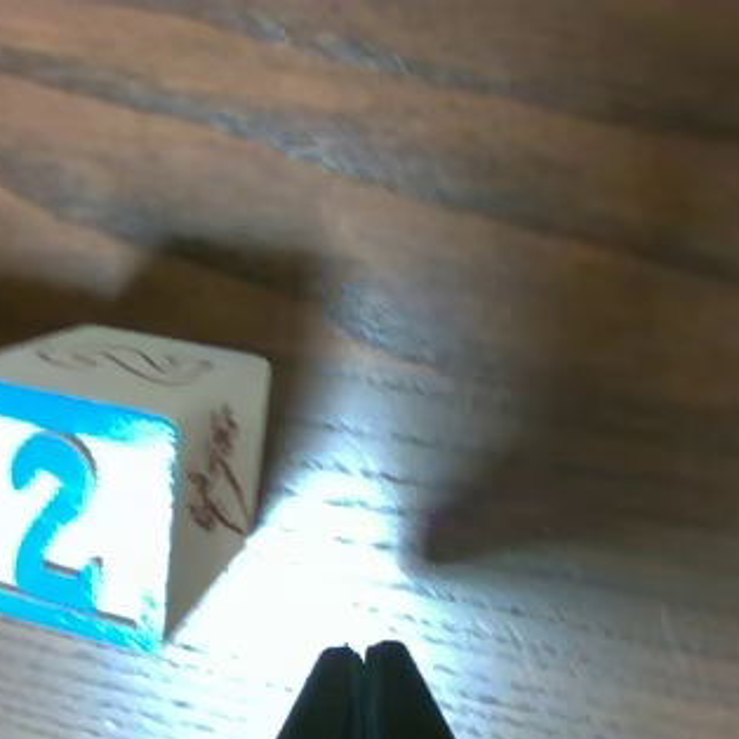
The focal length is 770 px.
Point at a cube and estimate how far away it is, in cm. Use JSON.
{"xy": [102, 422], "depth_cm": 8.1}
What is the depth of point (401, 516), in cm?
11.0
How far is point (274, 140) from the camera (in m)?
0.10
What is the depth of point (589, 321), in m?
0.10
